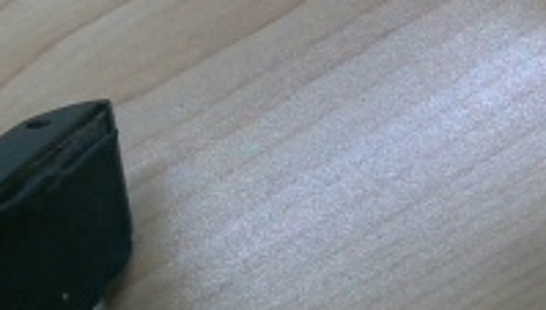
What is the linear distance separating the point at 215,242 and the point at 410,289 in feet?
0.110

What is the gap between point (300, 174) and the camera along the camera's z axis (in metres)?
0.106

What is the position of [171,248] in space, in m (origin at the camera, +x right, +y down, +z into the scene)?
(-0.016, 0.015, 0.104)

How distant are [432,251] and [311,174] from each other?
25mm

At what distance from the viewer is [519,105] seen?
0.104 meters

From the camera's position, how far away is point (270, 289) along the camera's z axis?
100 millimetres

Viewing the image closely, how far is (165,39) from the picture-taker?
11.8 centimetres

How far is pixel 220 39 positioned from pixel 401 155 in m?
0.041

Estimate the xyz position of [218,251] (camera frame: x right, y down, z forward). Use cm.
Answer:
(-0.9, 1.6, 10.3)

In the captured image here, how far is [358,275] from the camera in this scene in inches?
3.88

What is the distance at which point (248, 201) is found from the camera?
0.346ft

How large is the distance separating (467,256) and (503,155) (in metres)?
0.020

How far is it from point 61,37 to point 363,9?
0.190ft

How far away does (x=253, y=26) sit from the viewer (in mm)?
117

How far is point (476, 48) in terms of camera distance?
0.358 feet

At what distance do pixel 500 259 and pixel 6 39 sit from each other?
100 mm

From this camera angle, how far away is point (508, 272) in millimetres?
95

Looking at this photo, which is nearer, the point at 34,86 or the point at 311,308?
the point at 311,308

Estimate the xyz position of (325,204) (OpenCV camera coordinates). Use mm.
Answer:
(9, 8, 103)

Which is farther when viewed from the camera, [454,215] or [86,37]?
[86,37]

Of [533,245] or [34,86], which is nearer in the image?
[533,245]
